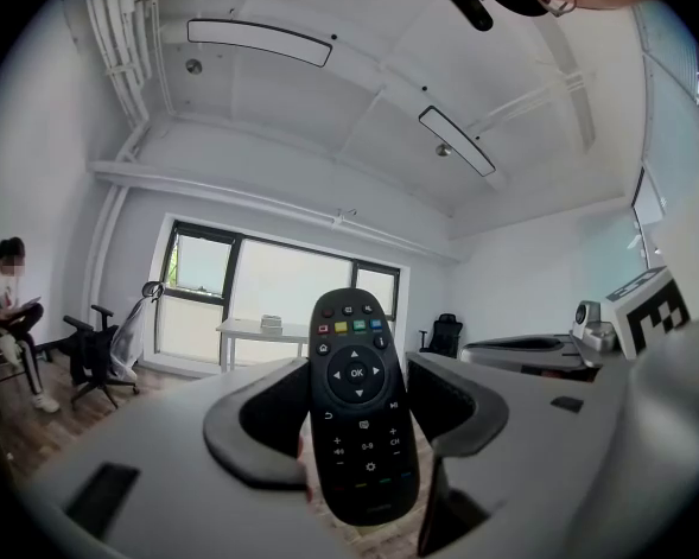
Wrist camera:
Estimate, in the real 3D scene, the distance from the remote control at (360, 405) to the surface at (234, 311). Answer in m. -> ~2.51 metres
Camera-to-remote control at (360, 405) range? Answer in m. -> ~0.09 metres
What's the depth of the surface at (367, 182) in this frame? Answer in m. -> ~2.51 metres
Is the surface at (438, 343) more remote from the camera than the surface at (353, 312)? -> Yes
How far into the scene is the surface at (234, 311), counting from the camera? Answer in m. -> ~2.09 metres
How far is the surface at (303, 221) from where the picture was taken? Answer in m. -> ~2.20 metres
